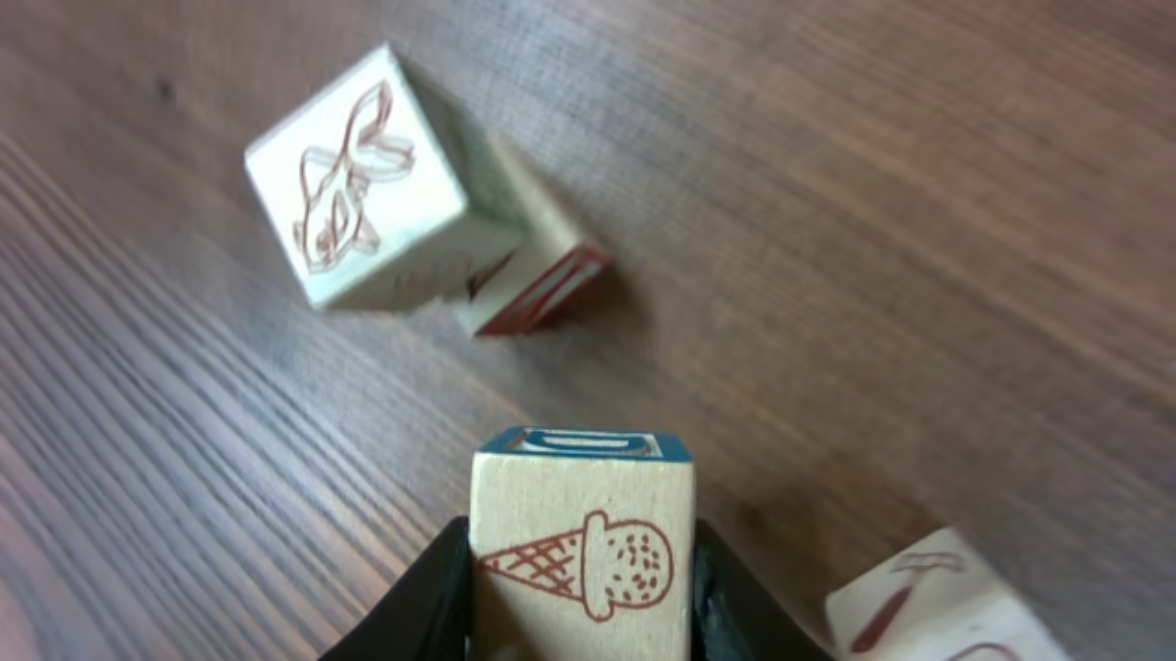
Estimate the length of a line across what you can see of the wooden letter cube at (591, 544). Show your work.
Actual size ≈ 2.9 cm
Edge pixels: (471, 542), (691, 547)
Size in the image = √((691 - 471)² + (547 - 542)²) = 220 px
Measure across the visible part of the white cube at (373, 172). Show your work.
Actual size ≈ 3.7 cm
Edge pixels: (329, 86), (436, 294)
Size in the image = √((436 - 329)² + (294 - 86)²) = 234 px
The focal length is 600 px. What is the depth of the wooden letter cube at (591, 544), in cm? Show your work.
Depth = focal length · actual size / size in the image = 600 · 2.9 / 220 = 7.9 cm
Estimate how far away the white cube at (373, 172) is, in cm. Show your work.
Depth = focal length · actual size / size in the image = 600 · 3.7 / 234 = 9.5 cm
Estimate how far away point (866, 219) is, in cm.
12.6
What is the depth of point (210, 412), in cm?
17.4
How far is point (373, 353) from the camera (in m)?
0.158
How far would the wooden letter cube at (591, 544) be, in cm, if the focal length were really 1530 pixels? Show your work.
Depth = focal length · actual size / size in the image = 1530 · 2.9 / 220 = 20.2 cm
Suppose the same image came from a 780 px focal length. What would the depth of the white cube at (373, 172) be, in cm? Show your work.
Depth = focal length · actual size / size in the image = 780 · 3.7 / 234 = 12.3 cm
